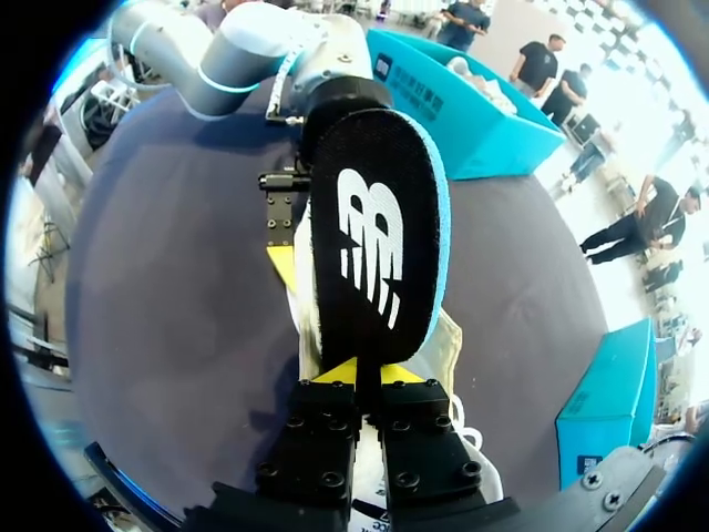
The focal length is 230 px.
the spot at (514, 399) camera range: 8.5 in.
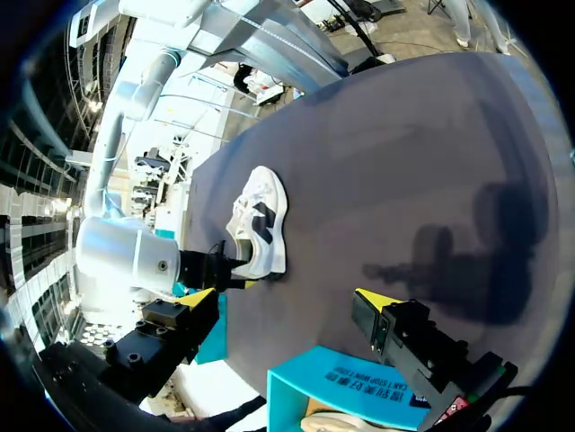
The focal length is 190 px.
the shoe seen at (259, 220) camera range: 16.9 in.
